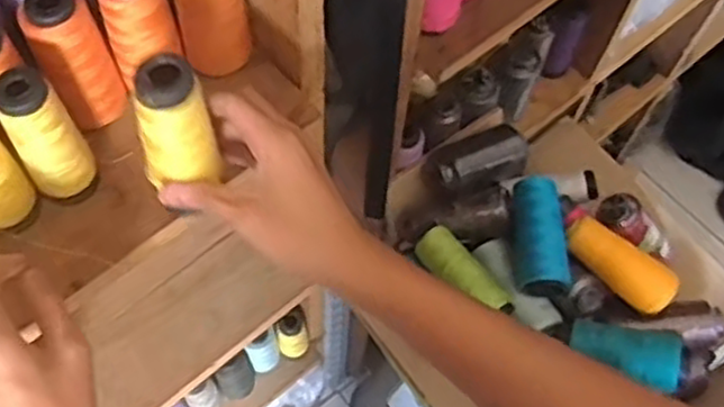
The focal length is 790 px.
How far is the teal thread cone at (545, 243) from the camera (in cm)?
78.1
